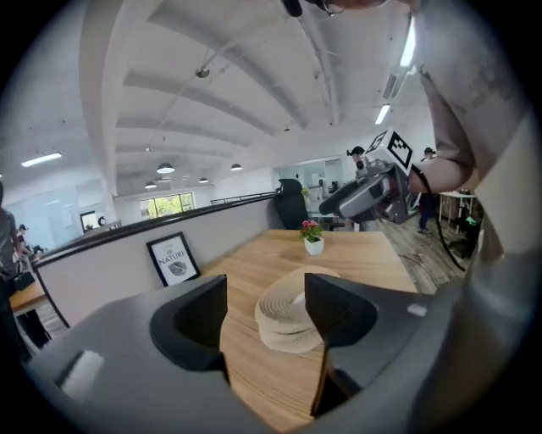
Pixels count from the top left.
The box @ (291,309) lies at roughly 223mm from the camera.
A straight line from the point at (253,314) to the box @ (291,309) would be 127mm long.
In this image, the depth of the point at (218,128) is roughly 4231mm.
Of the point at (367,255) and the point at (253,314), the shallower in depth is the point at (253,314).
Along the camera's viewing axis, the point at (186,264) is 456mm out.
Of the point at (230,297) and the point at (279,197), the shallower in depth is the point at (230,297).
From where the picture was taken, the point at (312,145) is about 4954mm away.
